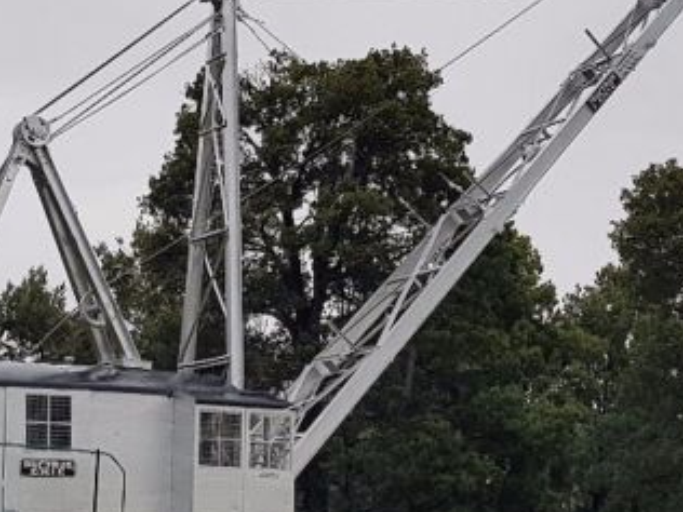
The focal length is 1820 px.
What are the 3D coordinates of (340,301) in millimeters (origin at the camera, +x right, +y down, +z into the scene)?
(-31, 1183, 47555)

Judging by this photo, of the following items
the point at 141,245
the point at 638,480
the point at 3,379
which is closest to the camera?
the point at 3,379

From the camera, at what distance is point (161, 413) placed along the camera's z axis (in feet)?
101

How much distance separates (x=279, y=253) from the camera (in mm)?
46880

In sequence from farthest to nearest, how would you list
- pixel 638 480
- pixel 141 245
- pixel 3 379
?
pixel 141 245 → pixel 638 480 → pixel 3 379

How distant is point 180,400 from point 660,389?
15.9 m

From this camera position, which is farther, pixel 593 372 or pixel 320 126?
pixel 593 372

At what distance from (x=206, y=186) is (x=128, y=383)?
6201 mm

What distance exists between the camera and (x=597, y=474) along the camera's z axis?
45.5 meters

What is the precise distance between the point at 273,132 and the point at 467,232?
13.1 metres

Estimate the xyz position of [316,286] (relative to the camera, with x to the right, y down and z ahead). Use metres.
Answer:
(-0.64, 0.78, 47.07)

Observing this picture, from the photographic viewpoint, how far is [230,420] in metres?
31.2

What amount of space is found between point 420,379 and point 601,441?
18.4 feet

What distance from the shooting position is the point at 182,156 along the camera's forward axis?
4770 centimetres

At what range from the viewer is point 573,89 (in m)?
35.3

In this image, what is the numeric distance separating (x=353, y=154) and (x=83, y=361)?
19210mm

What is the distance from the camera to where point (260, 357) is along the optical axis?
47488 mm

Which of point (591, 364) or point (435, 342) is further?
point (591, 364)

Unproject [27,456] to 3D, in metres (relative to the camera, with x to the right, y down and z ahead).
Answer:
(-5.08, 3.25, 29.35)

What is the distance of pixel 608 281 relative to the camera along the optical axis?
64584 millimetres

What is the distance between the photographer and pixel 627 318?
177ft

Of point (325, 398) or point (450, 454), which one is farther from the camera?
point (450, 454)

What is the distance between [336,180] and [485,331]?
548cm
